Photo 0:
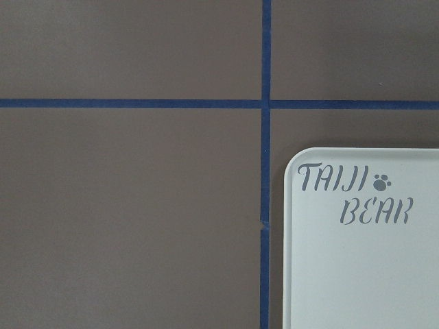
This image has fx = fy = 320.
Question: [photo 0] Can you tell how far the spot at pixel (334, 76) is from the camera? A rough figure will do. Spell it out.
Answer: three hundred fifty-five millimetres

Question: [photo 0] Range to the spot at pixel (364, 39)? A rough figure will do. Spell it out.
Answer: three hundred fifty-four millimetres

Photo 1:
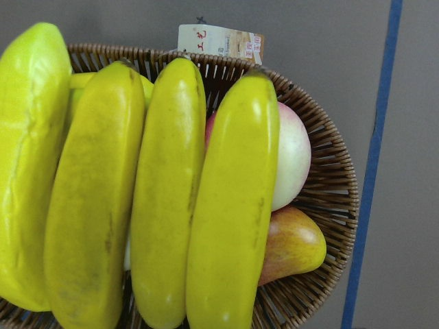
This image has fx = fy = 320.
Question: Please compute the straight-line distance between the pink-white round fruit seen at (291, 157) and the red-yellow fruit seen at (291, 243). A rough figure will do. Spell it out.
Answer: sixty-eight millimetres

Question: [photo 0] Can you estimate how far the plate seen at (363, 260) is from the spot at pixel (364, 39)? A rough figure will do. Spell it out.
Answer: two hundred forty-seven millimetres

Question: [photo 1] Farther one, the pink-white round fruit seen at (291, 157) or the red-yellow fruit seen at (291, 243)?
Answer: the red-yellow fruit

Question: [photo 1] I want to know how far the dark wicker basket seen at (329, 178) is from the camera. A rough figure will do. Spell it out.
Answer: two hundred fifty-three millimetres

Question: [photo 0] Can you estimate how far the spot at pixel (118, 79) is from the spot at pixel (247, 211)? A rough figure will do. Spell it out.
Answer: two hundred seven millimetres

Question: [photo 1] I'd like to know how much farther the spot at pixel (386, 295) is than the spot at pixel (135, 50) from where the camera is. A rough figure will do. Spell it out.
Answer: seventy millimetres

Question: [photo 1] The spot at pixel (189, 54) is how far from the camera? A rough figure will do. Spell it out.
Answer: two hundred twenty-seven millimetres

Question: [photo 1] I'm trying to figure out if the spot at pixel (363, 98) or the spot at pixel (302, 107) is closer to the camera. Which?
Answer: the spot at pixel (302, 107)

